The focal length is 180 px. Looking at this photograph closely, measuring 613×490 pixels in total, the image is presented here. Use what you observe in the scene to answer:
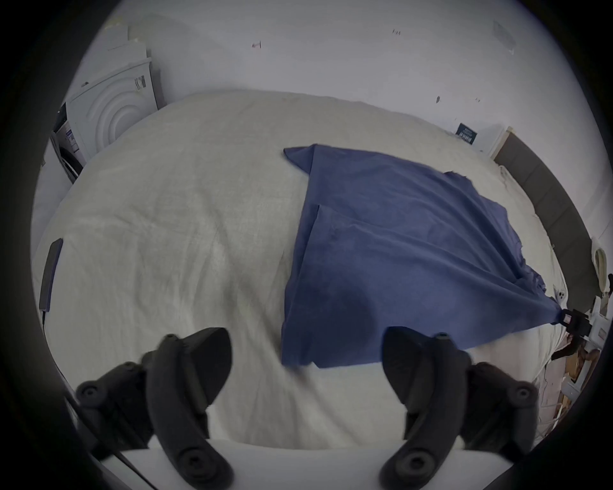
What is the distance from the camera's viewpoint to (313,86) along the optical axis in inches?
26.90

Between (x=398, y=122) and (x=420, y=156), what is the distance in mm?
319

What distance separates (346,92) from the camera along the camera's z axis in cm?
69.5

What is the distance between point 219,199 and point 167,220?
0.255ft

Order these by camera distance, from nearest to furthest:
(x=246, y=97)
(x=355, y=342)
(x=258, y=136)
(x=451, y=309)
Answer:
(x=355, y=342)
(x=451, y=309)
(x=258, y=136)
(x=246, y=97)

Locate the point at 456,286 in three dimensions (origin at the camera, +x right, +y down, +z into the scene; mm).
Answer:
(200, 55, 185)

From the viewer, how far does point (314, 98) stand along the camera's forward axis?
592mm

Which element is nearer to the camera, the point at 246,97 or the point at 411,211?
the point at 411,211

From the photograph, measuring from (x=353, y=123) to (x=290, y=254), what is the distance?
1.504ft

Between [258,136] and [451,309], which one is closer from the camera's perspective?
[451,309]

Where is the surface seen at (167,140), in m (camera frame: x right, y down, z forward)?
(-0.336, -0.253, 0.300)

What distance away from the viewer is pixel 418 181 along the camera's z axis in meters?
0.291

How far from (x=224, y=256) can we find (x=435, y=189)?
377 mm

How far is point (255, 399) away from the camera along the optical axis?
0.373 ft

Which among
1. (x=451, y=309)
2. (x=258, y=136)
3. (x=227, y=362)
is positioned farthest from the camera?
(x=258, y=136)

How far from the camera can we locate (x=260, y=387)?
4.74 inches

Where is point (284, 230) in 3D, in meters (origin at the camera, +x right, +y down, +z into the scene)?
(-0.025, -0.018, 0.205)

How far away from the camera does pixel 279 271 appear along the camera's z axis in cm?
17.8

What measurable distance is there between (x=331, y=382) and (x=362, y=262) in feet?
0.405

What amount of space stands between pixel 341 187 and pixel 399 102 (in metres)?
0.926

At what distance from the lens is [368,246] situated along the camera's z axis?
194 mm

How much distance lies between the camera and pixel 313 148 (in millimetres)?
280
